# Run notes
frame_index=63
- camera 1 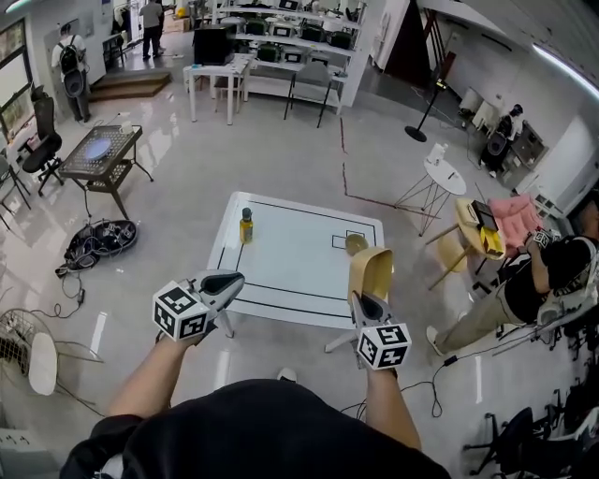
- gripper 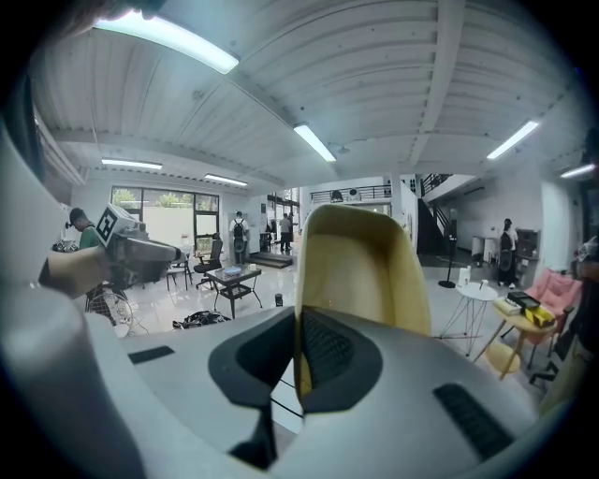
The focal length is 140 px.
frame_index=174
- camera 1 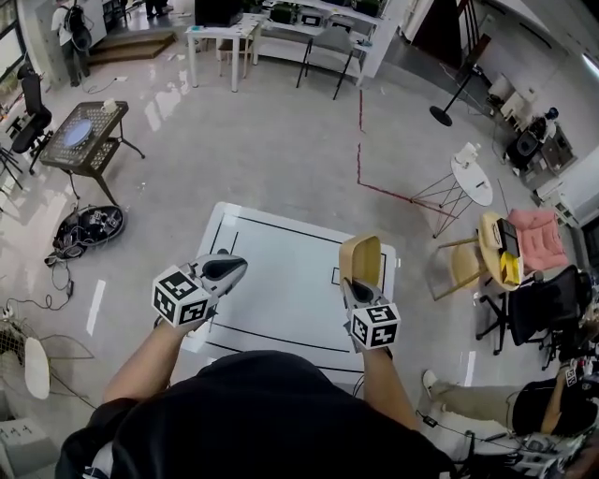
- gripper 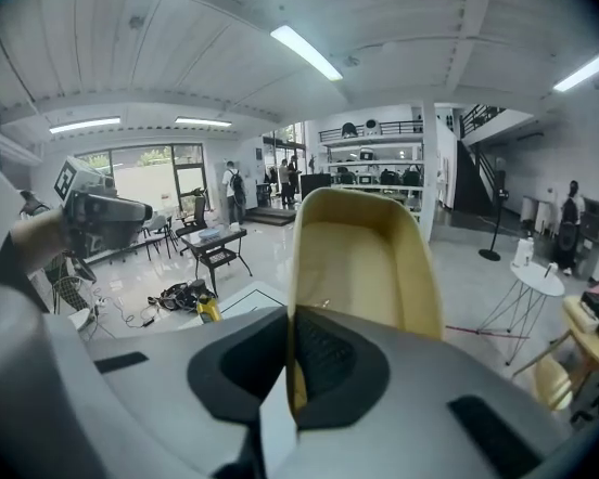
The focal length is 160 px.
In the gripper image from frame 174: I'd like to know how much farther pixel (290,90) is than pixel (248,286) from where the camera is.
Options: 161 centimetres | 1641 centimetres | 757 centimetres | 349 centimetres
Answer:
161 centimetres
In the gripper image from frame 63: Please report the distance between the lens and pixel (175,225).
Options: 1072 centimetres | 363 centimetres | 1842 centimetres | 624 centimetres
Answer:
363 centimetres
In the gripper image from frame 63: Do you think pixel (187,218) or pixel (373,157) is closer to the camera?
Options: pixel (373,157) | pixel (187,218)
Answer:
pixel (373,157)
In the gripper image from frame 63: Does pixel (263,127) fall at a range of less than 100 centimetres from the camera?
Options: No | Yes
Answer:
No
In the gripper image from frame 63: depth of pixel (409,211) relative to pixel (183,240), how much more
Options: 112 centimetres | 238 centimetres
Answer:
112 centimetres
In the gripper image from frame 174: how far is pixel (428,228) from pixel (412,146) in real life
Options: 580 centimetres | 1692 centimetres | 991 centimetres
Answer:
580 centimetres
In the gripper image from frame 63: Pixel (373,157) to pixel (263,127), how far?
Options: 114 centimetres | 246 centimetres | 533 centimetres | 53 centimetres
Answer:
246 centimetres
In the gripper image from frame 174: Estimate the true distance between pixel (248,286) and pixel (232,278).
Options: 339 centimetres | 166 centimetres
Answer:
166 centimetres
